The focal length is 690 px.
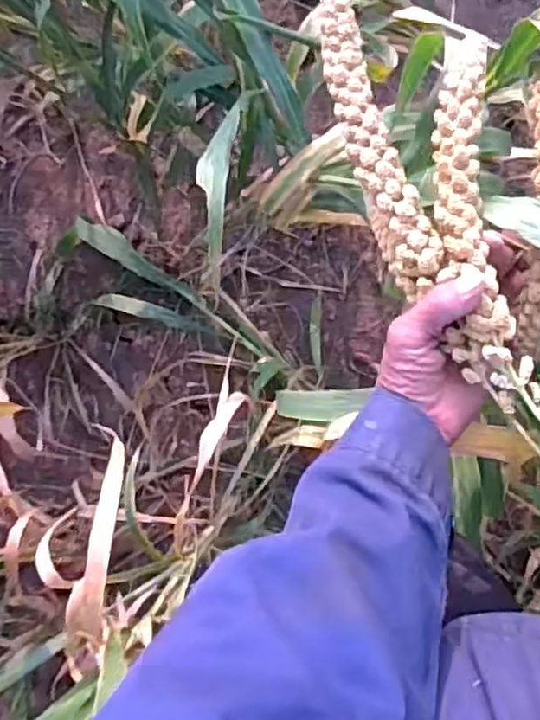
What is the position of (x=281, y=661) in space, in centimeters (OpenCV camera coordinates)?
(0.7, 13.1, 32.3)

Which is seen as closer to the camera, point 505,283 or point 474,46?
point 474,46

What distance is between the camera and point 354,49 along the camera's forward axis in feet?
1.36

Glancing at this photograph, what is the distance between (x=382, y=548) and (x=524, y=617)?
6.89 inches

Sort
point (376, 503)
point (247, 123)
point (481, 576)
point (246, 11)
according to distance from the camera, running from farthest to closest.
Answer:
point (247, 123) → point (481, 576) → point (246, 11) → point (376, 503)

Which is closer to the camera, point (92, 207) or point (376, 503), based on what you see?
point (376, 503)

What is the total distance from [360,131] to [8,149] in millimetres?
1012

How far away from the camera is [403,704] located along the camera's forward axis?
0.32 metres

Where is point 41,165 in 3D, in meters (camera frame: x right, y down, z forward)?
(-0.408, -0.357, 1.260)

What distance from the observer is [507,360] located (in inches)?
15.55

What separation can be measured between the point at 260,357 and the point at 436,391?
761 millimetres

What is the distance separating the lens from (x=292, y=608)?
1.123 feet

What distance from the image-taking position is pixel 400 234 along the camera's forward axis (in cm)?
41.0

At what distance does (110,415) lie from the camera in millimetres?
1270

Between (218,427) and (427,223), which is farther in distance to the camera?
(218,427)

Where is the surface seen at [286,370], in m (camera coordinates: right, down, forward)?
(0.030, 0.012, 1.105)

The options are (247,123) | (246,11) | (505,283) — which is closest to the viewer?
(505,283)

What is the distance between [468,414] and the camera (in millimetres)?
436

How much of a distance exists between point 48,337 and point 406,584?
0.96 meters

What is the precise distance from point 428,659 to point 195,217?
96.9 cm

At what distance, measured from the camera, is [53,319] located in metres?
1.20

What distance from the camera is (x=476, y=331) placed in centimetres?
39.9

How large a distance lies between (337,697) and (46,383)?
1.00 meters
